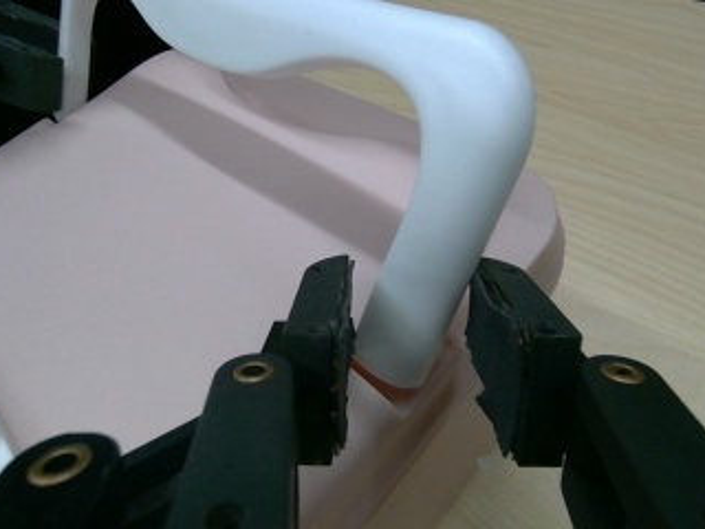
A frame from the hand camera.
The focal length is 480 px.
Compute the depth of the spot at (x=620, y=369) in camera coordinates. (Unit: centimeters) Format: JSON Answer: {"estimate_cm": 6.6}
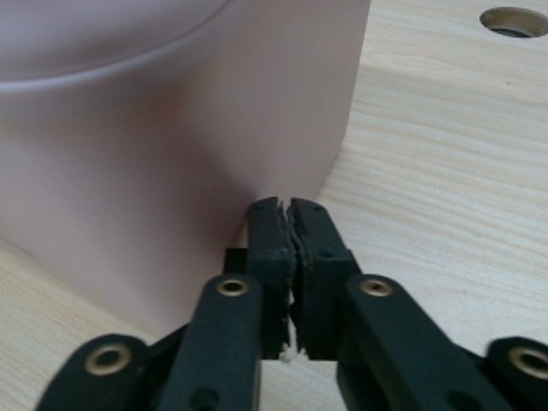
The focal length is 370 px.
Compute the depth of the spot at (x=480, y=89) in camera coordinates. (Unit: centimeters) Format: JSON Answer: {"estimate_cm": 24.6}
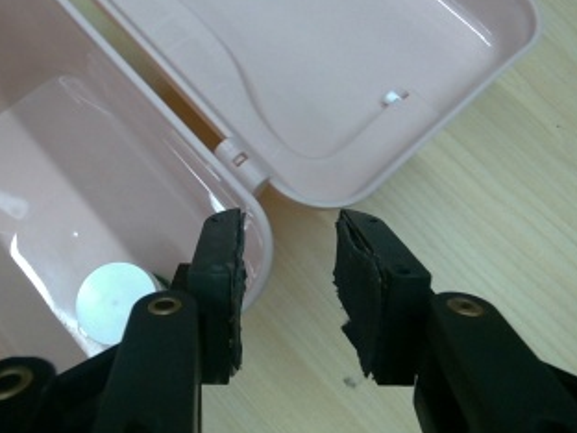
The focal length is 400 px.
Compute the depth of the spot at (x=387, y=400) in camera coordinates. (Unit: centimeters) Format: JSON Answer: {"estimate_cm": 24.3}
